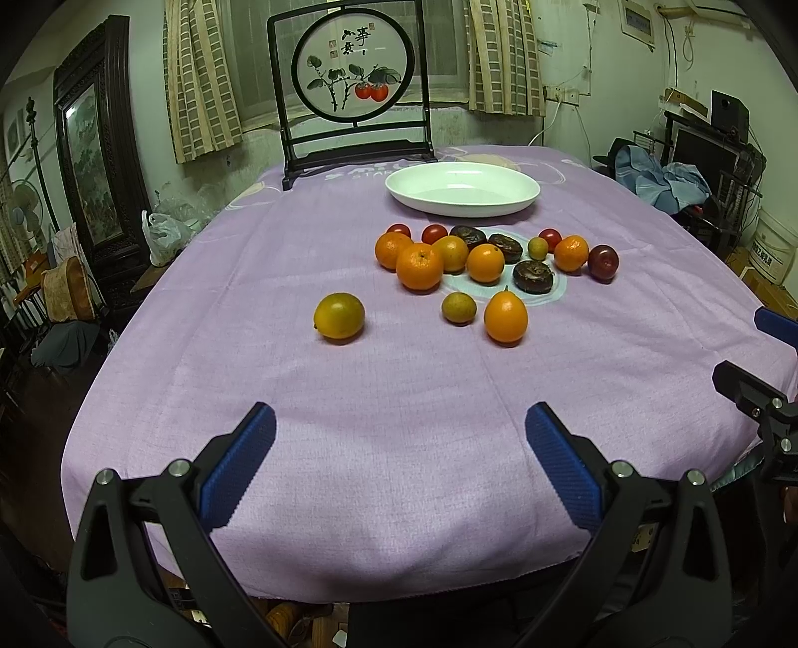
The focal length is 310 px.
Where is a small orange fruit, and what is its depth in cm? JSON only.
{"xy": [419, 264], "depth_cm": 27.3}
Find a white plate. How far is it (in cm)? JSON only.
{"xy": [461, 190], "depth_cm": 49.7}
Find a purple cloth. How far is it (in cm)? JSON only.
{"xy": [400, 480], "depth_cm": 15.2}
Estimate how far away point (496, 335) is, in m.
0.224
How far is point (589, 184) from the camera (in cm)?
52.3
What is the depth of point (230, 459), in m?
0.071
